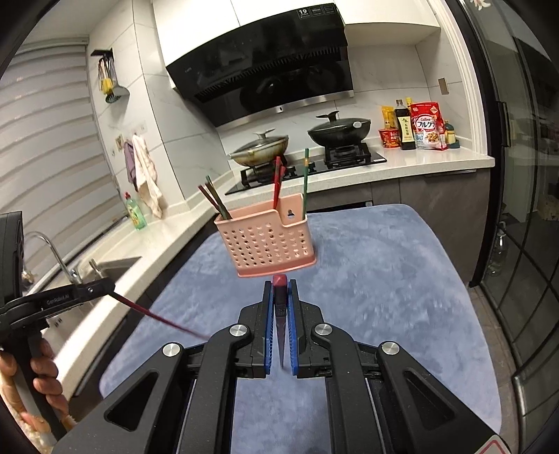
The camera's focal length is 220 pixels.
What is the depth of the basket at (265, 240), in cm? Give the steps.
Actual span ≈ 17.8 cm
Edges: (227, 248), (308, 228)
Span in the image = sqrt((308 - 227)^2 + (248 - 228)^2) = 83 px
Depth = focal length * actual span / span in the image = 220 * 17.8 / 83 = 47.2 cm
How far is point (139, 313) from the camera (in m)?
0.486
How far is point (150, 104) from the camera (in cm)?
73.0
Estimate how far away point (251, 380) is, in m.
0.260
